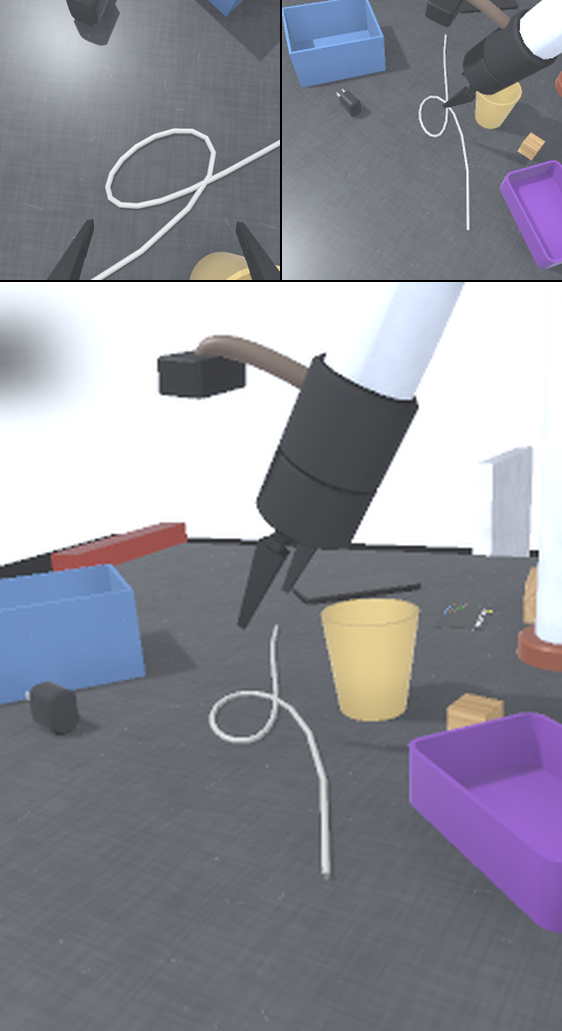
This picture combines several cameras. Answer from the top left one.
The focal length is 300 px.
Prompt: Which one, up or down in the camera frame, makes the tool point straight at the plug? Return JSON.
Response: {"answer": "up"}

Prompt: Can you confirm the plug lies to the right of the end effector? Return JSON.
Response: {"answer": false}

Prompt: Given the gripper's current pointing direction, how far ahead of the fingertips is the plug? Use centimeters. Return JSON.
Response: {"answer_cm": 12.9}

